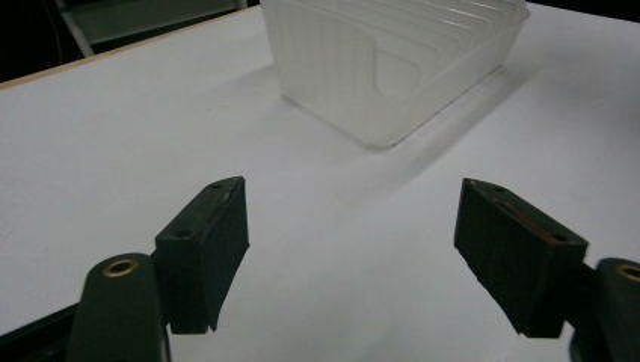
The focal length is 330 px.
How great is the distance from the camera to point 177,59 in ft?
1.17

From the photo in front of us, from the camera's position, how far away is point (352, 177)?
232 mm

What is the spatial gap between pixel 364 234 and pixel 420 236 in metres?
0.03

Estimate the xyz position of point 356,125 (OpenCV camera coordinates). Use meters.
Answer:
(0.027, -0.041, 0.243)

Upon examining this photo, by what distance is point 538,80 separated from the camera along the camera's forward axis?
1.058 feet

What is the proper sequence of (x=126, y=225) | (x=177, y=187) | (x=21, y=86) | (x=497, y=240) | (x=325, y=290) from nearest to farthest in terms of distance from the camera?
(x=497, y=240), (x=325, y=290), (x=126, y=225), (x=177, y=187), (x=21, y=86)

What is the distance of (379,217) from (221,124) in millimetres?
156

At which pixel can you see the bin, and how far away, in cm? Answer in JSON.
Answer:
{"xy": [391, 61], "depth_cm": 22.9}

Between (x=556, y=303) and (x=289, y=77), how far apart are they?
24.5 cm

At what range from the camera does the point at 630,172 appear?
234 mm

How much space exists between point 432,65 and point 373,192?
96mm

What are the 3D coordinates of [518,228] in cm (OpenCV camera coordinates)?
(4.4, 1.1, 7.3)

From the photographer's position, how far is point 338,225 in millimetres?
204

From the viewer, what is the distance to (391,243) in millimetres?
194

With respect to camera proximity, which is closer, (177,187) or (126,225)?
(126,225)

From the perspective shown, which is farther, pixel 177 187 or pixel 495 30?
pixel 495 30

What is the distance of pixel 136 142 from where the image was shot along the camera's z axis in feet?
0.86

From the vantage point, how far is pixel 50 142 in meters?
0.26
